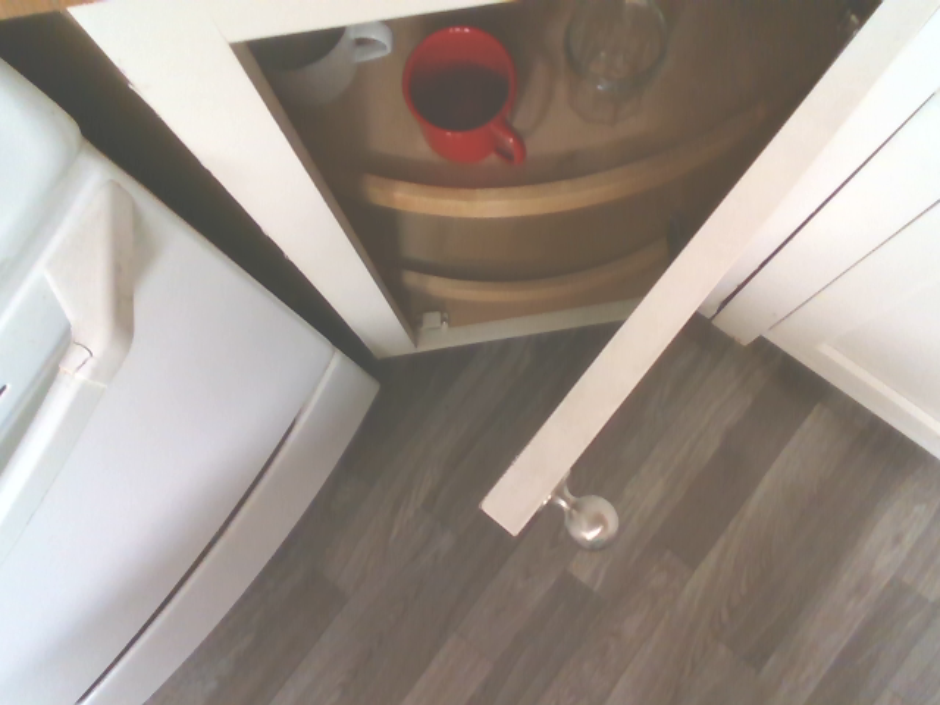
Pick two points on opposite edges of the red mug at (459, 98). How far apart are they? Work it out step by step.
True size ≈ 8.7 cm
Opposite edges: (407, 105), (514, 91)
Apparent size = √((514 - 407)² + (105 - 91)²) = 108 px
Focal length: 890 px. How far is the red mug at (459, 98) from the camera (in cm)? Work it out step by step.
Depth = focal length · true size / apparent size = 890 · 8.7 / 108 = 71.7 cm
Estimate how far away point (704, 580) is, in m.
1.11
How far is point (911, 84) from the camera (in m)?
0.55
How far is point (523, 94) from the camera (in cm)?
74.5
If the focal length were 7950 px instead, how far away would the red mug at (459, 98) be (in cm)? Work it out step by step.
Depth = focal length · true size / apparent size = 7950 · 8.7 / 108 = 640.4 cm
